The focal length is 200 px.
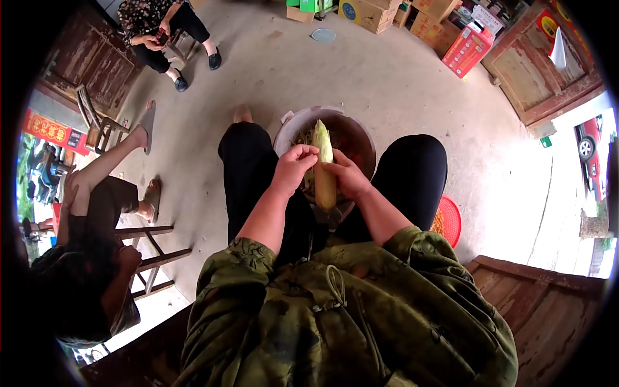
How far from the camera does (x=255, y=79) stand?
0.972 meters

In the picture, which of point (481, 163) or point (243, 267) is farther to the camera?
point (481, 163)

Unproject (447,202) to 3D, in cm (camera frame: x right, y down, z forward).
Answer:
(63.2, 7.2, 84.3)

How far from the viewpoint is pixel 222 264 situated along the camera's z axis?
1.028 feet

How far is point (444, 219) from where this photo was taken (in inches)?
34.23

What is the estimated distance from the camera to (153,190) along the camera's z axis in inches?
34.01

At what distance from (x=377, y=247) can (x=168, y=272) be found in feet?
3.811

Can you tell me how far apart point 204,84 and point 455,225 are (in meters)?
1.647

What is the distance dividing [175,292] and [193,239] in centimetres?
39.4

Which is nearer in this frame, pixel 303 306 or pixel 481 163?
pixel 303 306

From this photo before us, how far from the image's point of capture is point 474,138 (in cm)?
101.1

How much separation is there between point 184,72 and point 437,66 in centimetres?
180.6

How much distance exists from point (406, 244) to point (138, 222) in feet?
4.609

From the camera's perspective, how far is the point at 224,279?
0.270 m

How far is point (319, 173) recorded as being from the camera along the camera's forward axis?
1.582 ft

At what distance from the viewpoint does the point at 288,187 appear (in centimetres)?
42.0

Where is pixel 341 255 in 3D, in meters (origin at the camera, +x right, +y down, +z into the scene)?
(0.037, 0.120, 0.339)

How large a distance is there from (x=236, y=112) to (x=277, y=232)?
774 mm

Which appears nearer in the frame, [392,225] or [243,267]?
[243,267]

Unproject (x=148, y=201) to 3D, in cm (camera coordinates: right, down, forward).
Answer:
(-99.9, 7.6, 82.8)

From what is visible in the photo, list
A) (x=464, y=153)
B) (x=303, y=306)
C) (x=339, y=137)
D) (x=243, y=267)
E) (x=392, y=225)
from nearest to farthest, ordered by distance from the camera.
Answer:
(x=303, y=306) < (x=243, y=267) < (x=392, y=225) < (x=339, y=137) < (x=464, y=153)

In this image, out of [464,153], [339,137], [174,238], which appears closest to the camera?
[339,137]

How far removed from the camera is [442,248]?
1.113 feet
